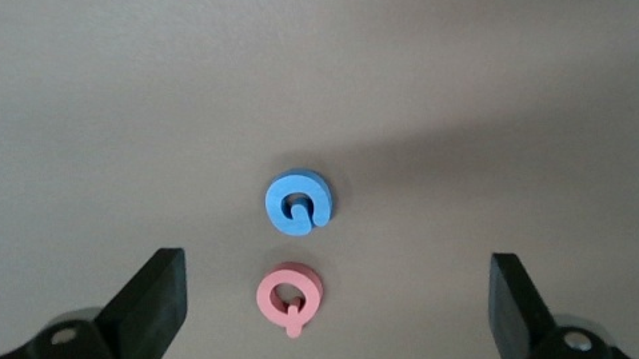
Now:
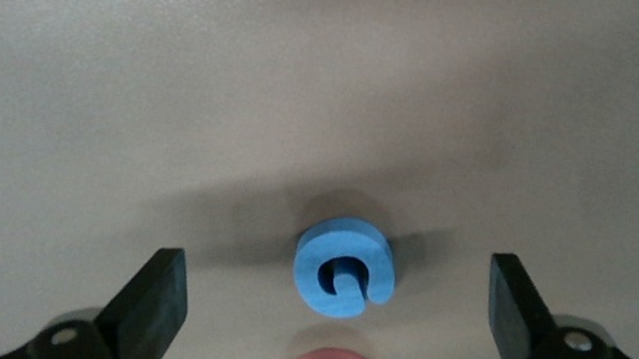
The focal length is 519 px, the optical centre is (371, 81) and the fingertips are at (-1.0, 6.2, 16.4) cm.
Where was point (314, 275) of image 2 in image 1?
[278, 204]
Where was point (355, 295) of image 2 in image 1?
[305, 220]
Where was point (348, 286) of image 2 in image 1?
[301, 213]
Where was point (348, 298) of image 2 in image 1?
[301, 221]
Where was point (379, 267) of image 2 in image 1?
[320, 201]
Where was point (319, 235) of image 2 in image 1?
[282, 177]
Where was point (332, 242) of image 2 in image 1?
[291, 182]
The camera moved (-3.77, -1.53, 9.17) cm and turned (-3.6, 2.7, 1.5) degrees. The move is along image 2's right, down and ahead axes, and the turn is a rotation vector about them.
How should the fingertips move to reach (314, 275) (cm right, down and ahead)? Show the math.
Match in image 1: (278, 204)
Lens distortion: small
With the camera's turn undone = (278, 204) rotated by (3.6, -2.7, -1.5) degrees = (257, 174)
Shift in y = 174 - 275 = -101 px
Pixels from centre = 174 - 81 = 93 px
Depth = (focal length * move down - pixels from centre * move ahead) / shift = (519 * (-1.53) - 93 * 9.17) / (-101) = (-794.07 - 852.81) / (-101) = -1646.88 / (-101) = 16.3 cm
Right of the camera = (x - centre x) * depth / focal length = (314 - 371) * 16.3 / 519 = -1.8 cm
Down from the camera = (y - centre y) * depth / focal length = (275 - 81) * 16.3 / 519 = 6.1 cm
From the fingertips = (right, down, depth) - fingertips = (-1.8, 6.1, 16.3) - (-1.0, 6.2, 16.4) = (-0.8, -0.1, -0.1) cm
Would the fingertips close on that exact spot? yes
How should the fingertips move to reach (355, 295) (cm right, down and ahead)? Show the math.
Match in image 1: (305, 220)
Lens distortion: small
With the camera's turn undone = (305, 220) rotated by (3.6, -2.7, -1.5) degrees = (284, 188)
Shift in y = 188 - 295 = -107 px
Pixels from centre = 188 - 81 = 107 px
Depth = (focal length * move down - pixels from centre * move ahead) / shift = (519 * (-1.53) - 107 * 9.17) / (-107) = (-794.07 - 981.19) / (-107) = -1775.26 / (-107) = 16.6 cm
Right of the camera = (x - centre x) * depth / focal length = (355 - 371) * 16.6 / 519 = -0.5 cm
Down from the camera = (y - centre y) * depth / focal length = (295 - 81) * 16.6 / 519 = 6.8 cm
From the fingertips = (right, down, depth) - fingertips = (-0.5, 6.8, 16.6) - (-1.0, 6.2, 16.4) = (0.5, 0.6, 0.2) cm
Would the fingertips close on that exact spot? yes
